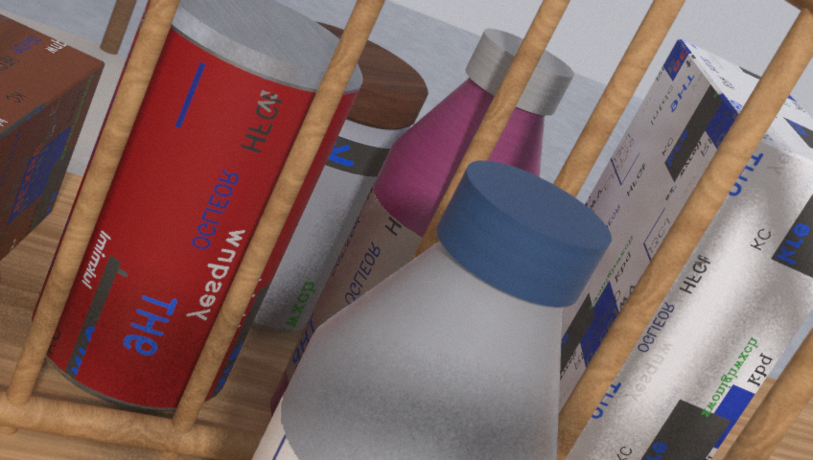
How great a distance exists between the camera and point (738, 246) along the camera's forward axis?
0.915ft

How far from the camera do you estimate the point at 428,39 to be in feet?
15.58

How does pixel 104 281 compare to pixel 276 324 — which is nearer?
pixel 104 281

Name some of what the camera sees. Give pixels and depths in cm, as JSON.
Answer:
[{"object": "can", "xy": [193, 198], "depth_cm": 32.6}]

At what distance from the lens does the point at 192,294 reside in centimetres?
34.0

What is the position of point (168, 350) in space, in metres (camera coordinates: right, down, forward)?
(-0.071, 0.036, 0.347)

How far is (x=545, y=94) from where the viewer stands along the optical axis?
33.9 cm

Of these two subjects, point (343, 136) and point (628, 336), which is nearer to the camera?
point (628, 336)

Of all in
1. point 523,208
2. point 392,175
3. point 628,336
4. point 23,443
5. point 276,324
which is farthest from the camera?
point 276,324

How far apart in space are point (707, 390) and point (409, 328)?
0.375 feet

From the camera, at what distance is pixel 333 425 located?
21.3 cm

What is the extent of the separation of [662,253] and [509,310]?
0.05 m

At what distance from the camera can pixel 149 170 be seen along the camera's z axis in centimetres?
32.5

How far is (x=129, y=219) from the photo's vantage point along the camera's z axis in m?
0.33

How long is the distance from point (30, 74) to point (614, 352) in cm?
22.6

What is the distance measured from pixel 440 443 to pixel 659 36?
0.11 m

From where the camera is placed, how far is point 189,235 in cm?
33.0

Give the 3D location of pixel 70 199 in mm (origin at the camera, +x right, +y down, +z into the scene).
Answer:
(-132, -12, 458)
